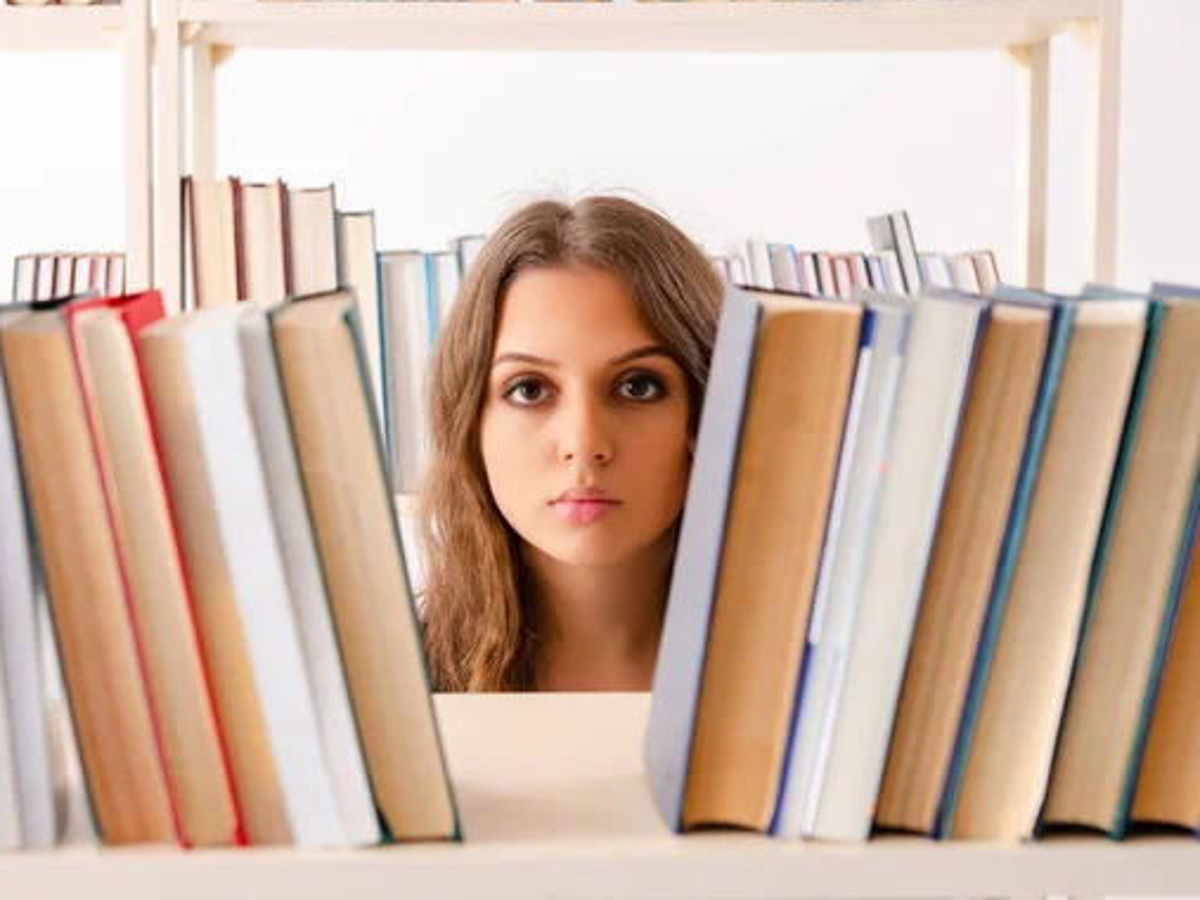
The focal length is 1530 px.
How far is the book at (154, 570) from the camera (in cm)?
58.3
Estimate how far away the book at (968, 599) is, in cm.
58.8
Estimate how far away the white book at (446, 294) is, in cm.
209.7
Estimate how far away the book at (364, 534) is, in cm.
58.9
